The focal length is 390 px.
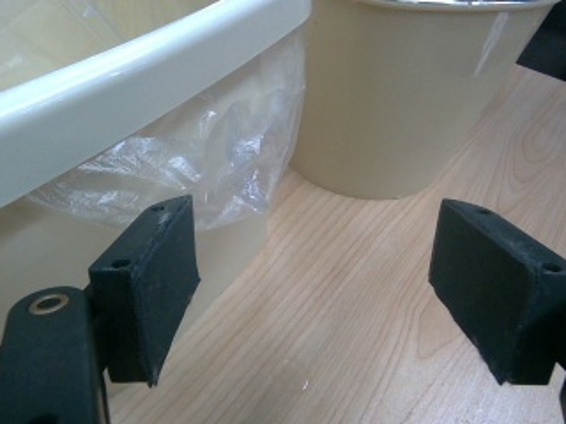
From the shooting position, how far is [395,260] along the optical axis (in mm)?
231

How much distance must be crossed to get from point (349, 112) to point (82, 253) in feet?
0.536

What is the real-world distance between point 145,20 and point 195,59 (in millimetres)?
126

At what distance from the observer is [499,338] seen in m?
0.079

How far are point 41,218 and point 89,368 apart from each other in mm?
49

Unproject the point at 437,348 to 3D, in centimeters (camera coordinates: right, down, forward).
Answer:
(7.9, 7.0, 19.6)

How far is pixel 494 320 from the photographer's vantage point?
81mm

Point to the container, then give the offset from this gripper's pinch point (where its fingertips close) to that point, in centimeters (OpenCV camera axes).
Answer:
(84,106), offset (-4.9, -2.9, -3.7)

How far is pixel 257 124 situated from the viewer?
126 mm

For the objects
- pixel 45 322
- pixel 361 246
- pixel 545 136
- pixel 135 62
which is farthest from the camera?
pixel 545 136

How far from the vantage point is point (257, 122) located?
12.6 centimetres

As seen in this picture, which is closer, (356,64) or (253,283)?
(356,64)

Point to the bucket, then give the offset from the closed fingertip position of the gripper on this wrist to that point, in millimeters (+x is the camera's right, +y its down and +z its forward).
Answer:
(400, 98), offset (53, -67, 87)

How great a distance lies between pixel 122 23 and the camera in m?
0.203

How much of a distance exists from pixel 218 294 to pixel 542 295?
0.160 meters

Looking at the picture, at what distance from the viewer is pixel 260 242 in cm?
22.9

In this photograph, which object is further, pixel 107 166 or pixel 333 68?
pixel 333 68

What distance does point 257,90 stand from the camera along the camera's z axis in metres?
0.129

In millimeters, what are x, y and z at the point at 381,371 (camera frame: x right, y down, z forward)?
(48, 78, 187)
